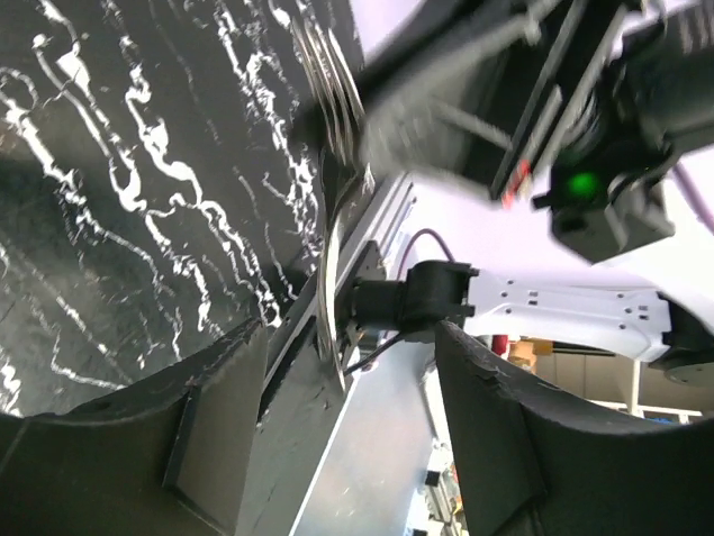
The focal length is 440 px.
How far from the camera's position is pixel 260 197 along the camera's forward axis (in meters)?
0.402

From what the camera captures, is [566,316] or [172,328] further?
[566,316]

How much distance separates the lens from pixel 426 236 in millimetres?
847

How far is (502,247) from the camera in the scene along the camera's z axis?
77.3cm

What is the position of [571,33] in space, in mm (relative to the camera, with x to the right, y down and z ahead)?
(78, -85, 158)

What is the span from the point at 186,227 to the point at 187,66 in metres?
0.120

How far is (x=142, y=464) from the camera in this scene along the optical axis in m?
0.062

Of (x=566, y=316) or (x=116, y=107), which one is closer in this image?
(x=116, y=107)

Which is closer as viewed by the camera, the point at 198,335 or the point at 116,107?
the point at 116,107

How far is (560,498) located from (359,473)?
560mm

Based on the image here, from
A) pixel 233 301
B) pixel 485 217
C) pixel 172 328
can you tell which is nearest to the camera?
pixel 172 328

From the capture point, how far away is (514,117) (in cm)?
16.4

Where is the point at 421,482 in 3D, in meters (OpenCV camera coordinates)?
(0.118, 0.395, 0.797)

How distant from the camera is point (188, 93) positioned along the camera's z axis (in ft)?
1.069

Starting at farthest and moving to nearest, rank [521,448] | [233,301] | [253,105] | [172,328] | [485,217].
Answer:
1. [485,217]
2. [253,105]
3. [233,301]
4. [172,328]
5. [521,448]

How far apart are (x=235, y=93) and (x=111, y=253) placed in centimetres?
18.0

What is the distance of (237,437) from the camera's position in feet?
0.364

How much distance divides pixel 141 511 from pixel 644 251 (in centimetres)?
33.3

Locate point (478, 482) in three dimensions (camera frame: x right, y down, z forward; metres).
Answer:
(0.027, 0.047, 0.095)

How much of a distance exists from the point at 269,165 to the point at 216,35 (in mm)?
114

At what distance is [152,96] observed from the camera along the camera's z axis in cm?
29.7

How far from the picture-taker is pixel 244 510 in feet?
1.210

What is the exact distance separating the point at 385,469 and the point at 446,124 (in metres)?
0.604
